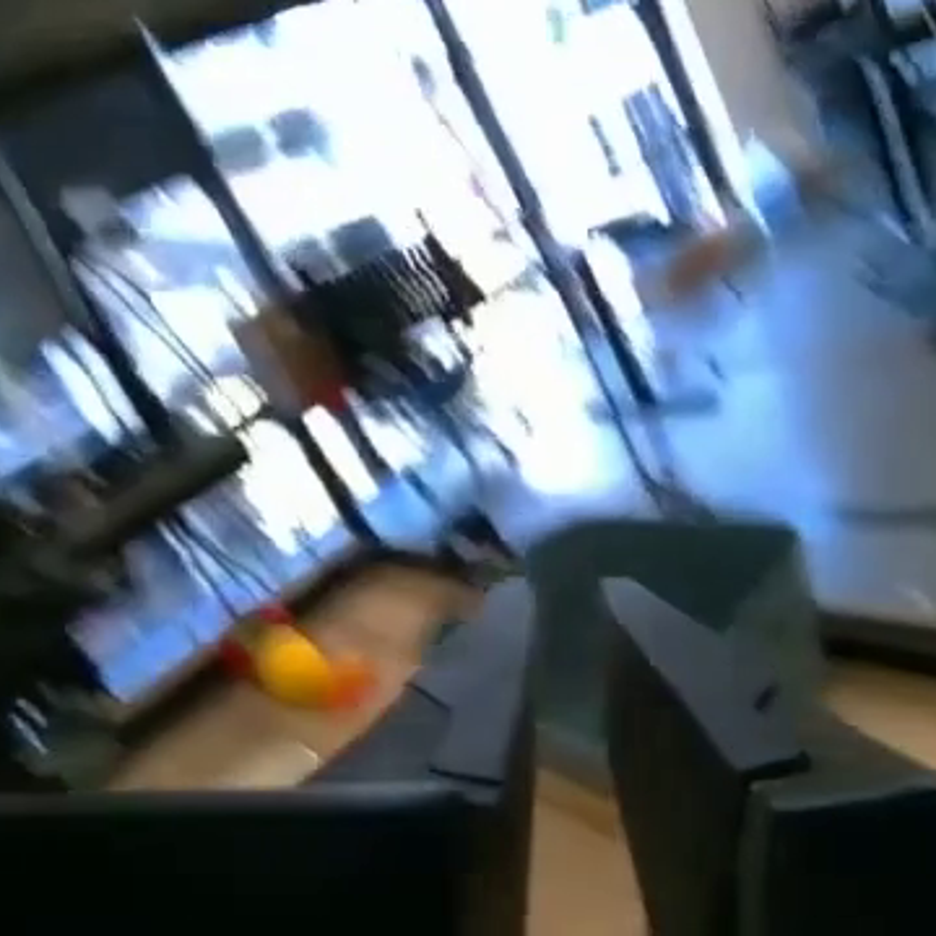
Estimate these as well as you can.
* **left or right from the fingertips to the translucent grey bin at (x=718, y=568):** right
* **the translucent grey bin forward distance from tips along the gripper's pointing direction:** 0.308 meters
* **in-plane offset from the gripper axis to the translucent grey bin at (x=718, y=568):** right: 0.107 meters, then down: 0.152 meters
